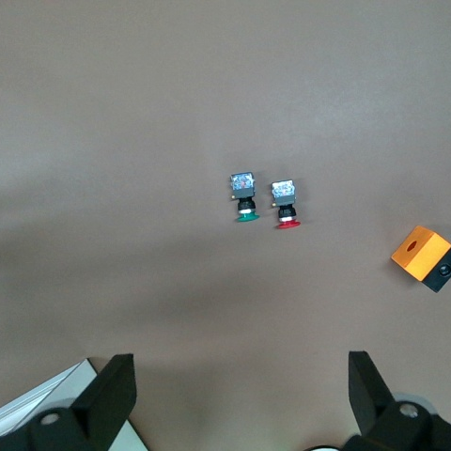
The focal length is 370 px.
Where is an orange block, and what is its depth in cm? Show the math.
Pixel: (421, 251)
Edge pixels: (406, 270), (436, 233)
Size in the image = √((436 - 406)² + (270 - 233)²) = 48 px
Real size ≈ 6.9 cm
Depth = focal length × real size / size in the image = 370 × 6.9 / 48 = 53.2 cm
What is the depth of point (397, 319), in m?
0.64
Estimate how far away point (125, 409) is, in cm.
13.7
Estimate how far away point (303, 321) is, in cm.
65.0
